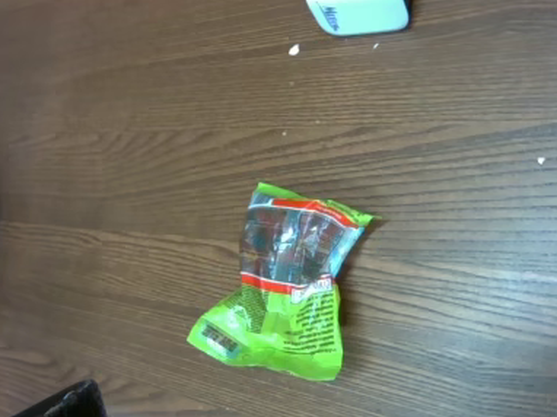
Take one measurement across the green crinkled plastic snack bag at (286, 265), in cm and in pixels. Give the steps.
Real span ≈ 15.0 cm
Opposite edges: (261, 365), (304, 197)
Span in pixels = √((304 - 261)² + (365 - 197)²) = 173 px
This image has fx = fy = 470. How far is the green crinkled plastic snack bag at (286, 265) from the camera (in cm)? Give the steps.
Depth = focal length · real span / span in pixels = 470 · 15.0 / 173 = 40.8 cm
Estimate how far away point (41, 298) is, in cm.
60.4
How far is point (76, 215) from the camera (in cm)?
59.9
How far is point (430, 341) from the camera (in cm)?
38.7
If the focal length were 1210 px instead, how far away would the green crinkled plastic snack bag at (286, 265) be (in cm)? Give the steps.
Depth = focal length · real span / span in pixels = 1210 · 15.0 / 173 = 104.9 cm
